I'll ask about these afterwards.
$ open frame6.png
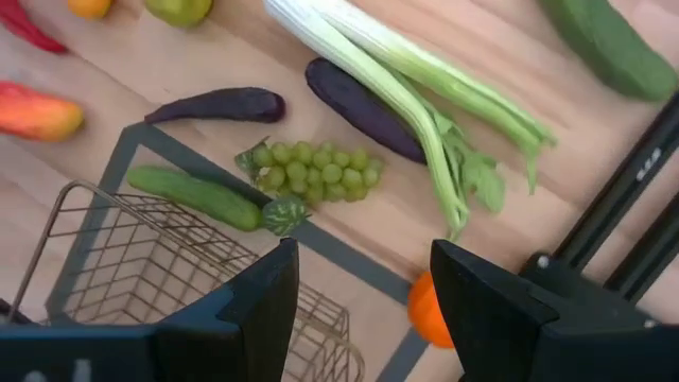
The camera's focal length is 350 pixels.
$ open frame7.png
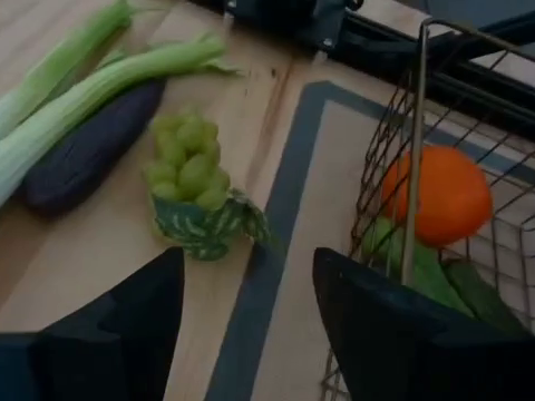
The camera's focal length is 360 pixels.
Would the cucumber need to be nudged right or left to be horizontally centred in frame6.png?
left

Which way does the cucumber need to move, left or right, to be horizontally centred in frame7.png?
left

